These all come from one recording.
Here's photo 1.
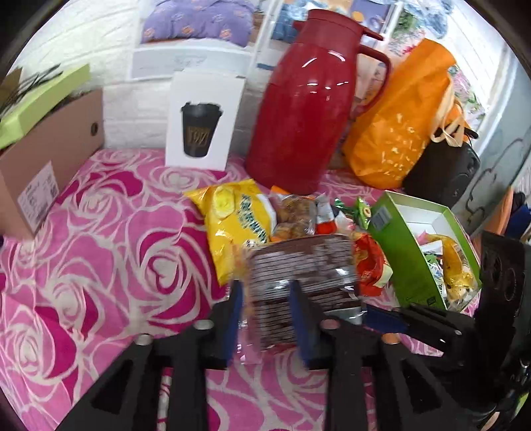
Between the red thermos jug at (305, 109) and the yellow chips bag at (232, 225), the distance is 181 millimetres.
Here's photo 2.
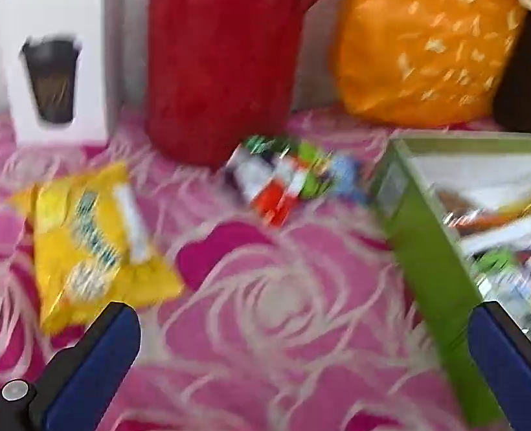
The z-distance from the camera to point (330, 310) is 252 millimetres.
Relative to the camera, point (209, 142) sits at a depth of 331 millimetres.
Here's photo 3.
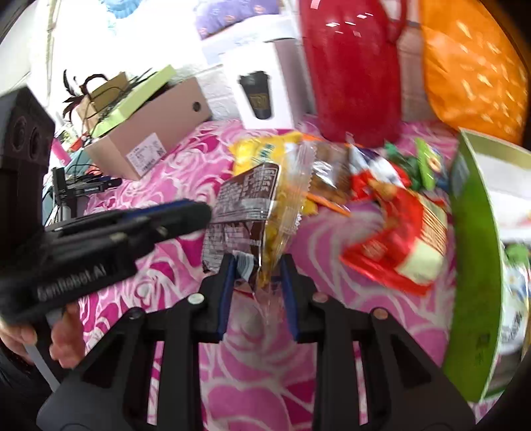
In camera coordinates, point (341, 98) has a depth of 214 millimetres.
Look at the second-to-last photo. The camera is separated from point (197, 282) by 253 millimetres.
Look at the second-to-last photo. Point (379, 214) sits 312 millimetres from the camera.
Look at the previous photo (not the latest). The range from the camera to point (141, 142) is 353 millimetres.
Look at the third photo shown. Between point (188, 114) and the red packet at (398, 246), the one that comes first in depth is the red packet at (398, 246).
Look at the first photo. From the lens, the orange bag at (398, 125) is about 277 millimetres away.
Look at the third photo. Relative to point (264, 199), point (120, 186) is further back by 270 millimetres.
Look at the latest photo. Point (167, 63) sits 391 millimetres from the camera.
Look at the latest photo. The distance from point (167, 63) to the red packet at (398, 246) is 585 millimetres.
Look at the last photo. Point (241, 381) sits 110 millimetres from the camera.
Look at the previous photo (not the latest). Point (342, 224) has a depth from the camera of 306 millimetres.
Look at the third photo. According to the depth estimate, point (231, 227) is 122 millimetres from the camera.
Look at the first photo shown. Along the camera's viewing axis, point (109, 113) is 250 millimetres out.
